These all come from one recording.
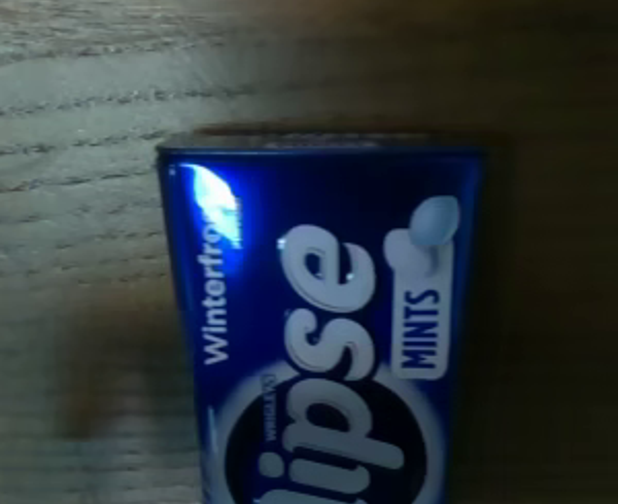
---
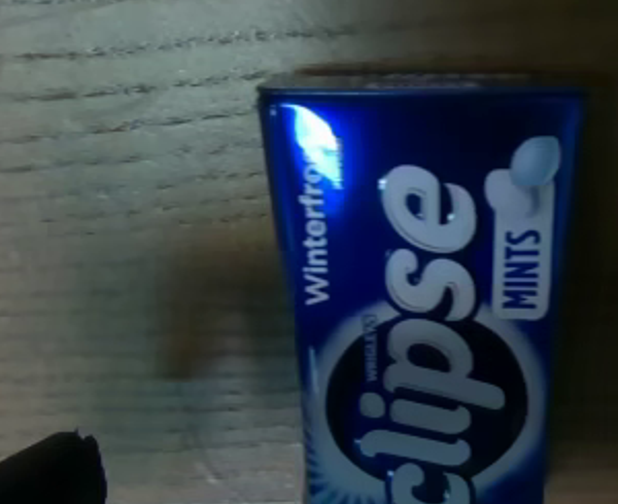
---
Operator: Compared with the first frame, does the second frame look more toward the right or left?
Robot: left
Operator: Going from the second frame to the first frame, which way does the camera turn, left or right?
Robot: right
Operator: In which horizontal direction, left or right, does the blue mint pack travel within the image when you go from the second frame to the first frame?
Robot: left
